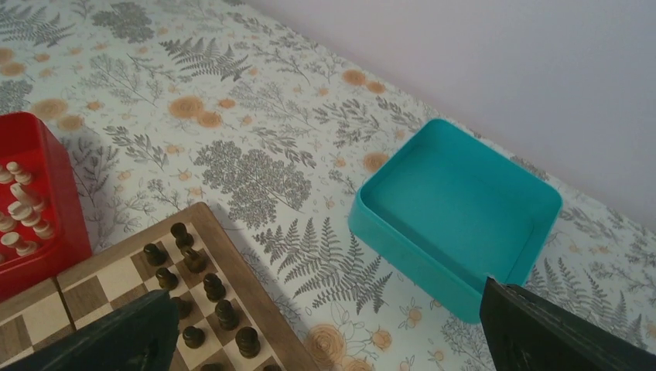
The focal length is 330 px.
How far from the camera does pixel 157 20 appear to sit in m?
0.57

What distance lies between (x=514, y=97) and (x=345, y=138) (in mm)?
238

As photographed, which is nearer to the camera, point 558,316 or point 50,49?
point 558,316

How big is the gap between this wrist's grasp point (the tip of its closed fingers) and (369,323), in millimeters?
260

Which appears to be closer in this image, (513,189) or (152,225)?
(152,225)

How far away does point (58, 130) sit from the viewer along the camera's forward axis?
41.8cm

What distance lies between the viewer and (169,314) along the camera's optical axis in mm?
92

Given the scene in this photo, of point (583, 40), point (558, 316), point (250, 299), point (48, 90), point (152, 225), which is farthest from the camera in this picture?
point (48, 90)

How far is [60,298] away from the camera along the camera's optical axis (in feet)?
0.94

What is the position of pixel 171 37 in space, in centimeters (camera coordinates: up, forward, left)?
(25.3, 55.1, 26.4)

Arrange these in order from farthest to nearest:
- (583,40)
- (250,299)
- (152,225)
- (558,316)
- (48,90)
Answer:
(48,90) > (583,40) > (152,225) > (250,299) > (558,316)

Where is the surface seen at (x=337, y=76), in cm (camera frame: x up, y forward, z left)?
(18.3, 54.4, -1.3)

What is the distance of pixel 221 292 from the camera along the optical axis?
29.9 centimetres

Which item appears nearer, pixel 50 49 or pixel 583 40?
pixel 583 40

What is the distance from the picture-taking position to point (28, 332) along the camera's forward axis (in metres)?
0.27

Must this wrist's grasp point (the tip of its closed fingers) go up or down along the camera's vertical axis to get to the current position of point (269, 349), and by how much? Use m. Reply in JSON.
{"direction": "down", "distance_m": 0.106}

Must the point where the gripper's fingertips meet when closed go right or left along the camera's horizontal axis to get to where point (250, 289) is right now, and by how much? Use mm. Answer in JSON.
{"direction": "left", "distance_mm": 76}

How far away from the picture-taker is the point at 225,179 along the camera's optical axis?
40.7 cm

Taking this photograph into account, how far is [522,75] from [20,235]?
607mm

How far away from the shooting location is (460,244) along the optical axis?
391 mm

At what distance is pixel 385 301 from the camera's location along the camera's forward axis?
346mm

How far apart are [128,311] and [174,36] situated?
59.4 cm

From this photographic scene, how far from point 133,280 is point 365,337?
0.23 m

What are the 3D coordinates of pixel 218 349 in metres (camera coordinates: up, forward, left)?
(-0.137, 0.281, 0.094)

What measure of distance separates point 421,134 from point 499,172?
0.358 feet

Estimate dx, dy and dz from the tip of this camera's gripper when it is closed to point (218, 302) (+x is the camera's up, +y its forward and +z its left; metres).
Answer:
(-0.065, 0.190, 0.098)

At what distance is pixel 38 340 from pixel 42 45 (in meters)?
0.46
